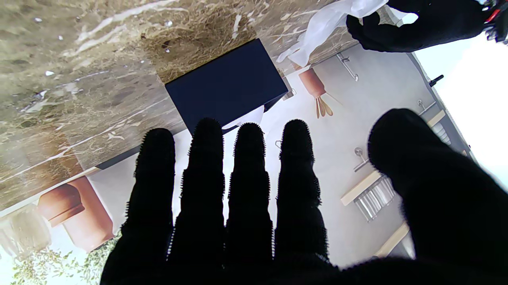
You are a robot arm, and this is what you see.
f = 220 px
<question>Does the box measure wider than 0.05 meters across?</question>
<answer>yep</answer>
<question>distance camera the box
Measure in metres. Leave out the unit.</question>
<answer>0.252</answer>
